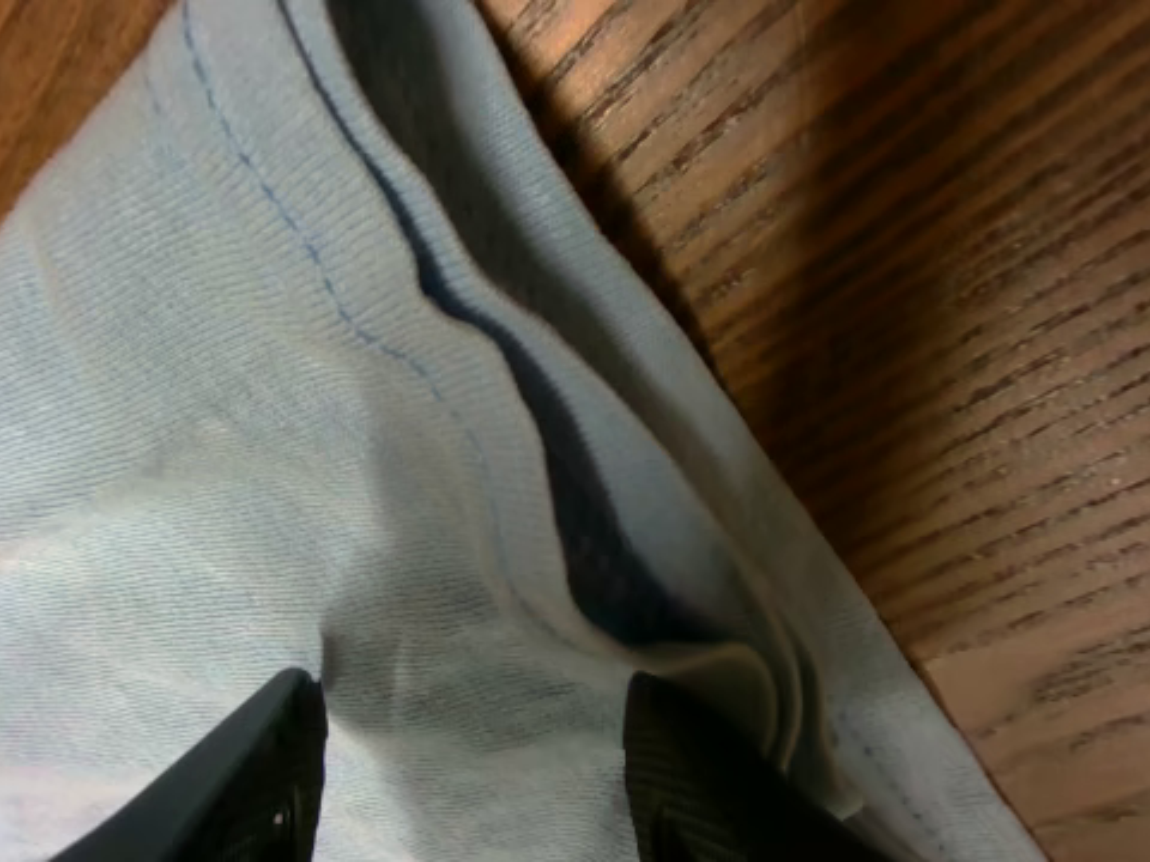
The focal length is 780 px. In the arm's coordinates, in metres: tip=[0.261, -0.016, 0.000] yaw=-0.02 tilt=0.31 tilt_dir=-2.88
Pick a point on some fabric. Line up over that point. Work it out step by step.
Fabric: at (300, 417)
Going straight down, the gripper lands at: (487, 668)
Error right in the image ≈ -0.024 m
Error up in the image ≈ 0.034 m
Image right, in the arm's axes = (cos(yaw), sin(yaw)) = (cos(-0.02), sin(-0.02)) = (1.000, -0.020)
Image up, in the arm's axes = (-sin(yaw), cos(yaw)) = (0.020, 1.000)
Move = error right × image right + error up × image up = -0.024 × (1.000, -0.020) + 0.034 × (0.020, 1.000) = (-0.023, 0.034) m
Target = tip + move = (0.261, -0.016) + (-0.023, 0.034) = (0.238, 0.018) m
Distance to move = √((-0.023)² + 0.034²) = 0.041 m
Lined up already (within 0.02 m)? 0.041 ≥ 0.02, so no
